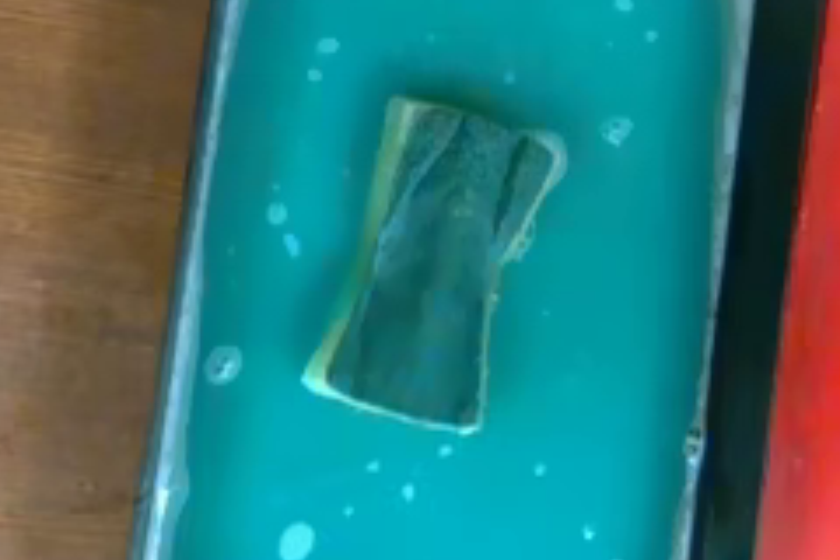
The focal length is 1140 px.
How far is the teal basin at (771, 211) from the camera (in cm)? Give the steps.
Real span ≈ 19.2 cm
Opposite edges: (179, 270), (774, 359)
Span in pixels = sqrt((774 - 179)^2 + (359 - 270)^2) = 602 px
Depth = focal length * real span / span in pixels = 1140 * 19.2 / 602 = 36.4 cm
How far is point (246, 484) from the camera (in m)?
0.34
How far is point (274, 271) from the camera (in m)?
0.35
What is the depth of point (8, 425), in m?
0.34
